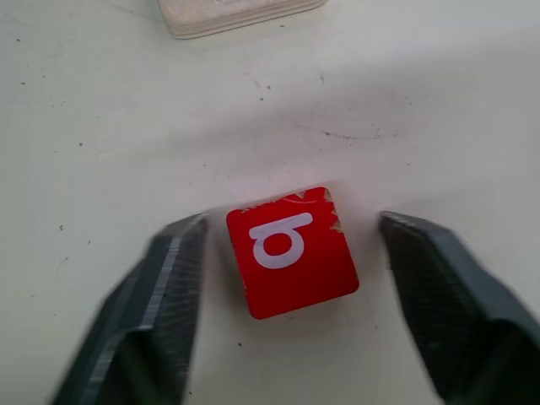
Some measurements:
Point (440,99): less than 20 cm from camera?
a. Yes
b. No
a
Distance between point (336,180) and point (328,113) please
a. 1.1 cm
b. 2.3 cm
b
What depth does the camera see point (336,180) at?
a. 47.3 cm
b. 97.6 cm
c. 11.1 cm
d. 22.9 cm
c
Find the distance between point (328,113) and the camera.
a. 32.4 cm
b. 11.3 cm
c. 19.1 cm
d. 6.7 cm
b
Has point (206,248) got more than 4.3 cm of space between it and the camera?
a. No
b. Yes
b
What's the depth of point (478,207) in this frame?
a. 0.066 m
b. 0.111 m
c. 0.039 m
b
